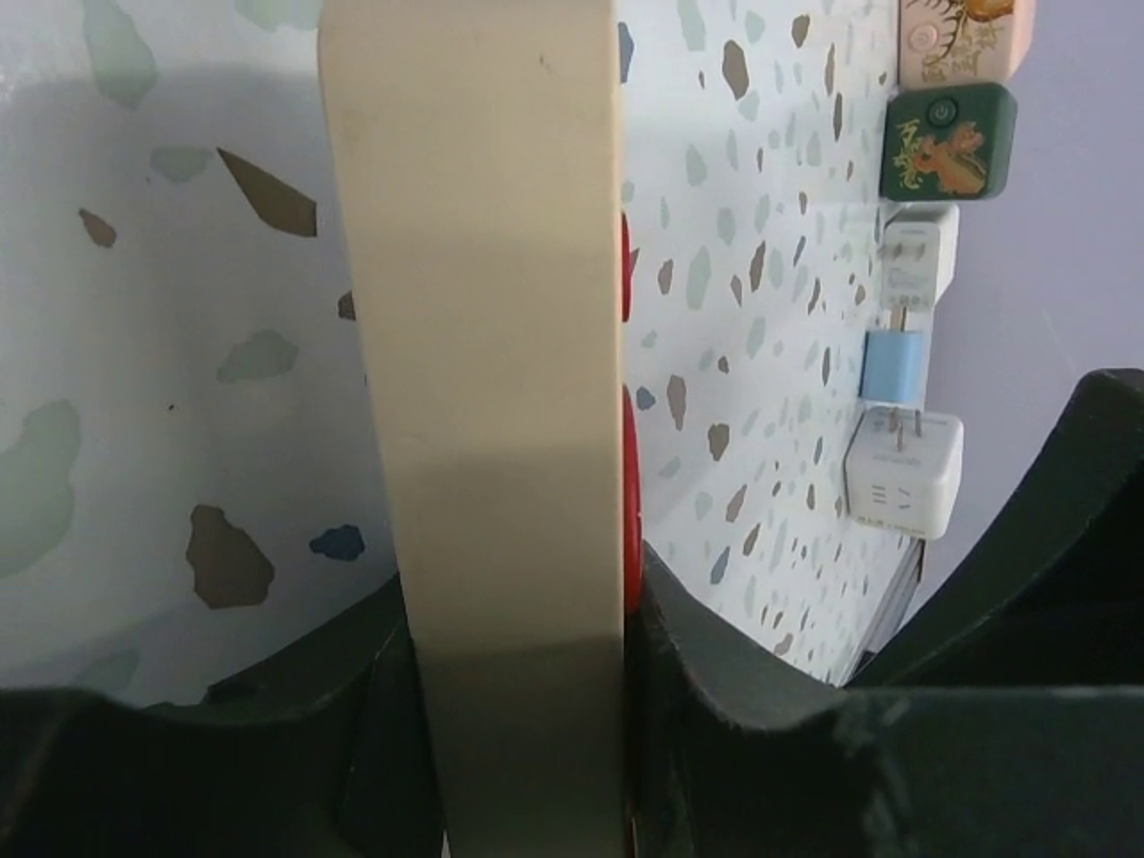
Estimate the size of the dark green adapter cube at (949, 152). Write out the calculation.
Physical size ≈ 5.7 cm
Edge pixels: (949, 88), (949, 201)
Apparent size = 201 − 88 = 113 px
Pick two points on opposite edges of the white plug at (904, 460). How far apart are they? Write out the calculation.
Physical size ≈ 7.3 cm
Edge pixels: (888, 528), (917, 412)
Apparent size = √((917 − 888)² + (528 − 412)²) = 120 px
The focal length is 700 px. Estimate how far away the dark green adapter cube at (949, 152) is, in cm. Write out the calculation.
Distance from the camera = focal length × physical size / apparent size = 700 × 5.7 / 113 = 35.3 cm
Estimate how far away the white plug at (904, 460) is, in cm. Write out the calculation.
Distance from the camera = focal length × physical size / apparent size = 700 × 7.3 / 120 = 42.6 cm
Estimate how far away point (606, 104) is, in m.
0.068
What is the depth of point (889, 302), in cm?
43.3
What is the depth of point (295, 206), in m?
0.112
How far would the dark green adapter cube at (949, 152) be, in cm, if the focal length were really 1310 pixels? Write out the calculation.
Distance from the camera = focal length × physical size / apparent size = 1310 × 5.7 / 113 = 66.1 cm
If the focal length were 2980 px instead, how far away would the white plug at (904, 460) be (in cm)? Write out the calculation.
Distance from the camera = focal length × physical size / apparent size = 2980 × 7.3 / 120 = 181.3 cm
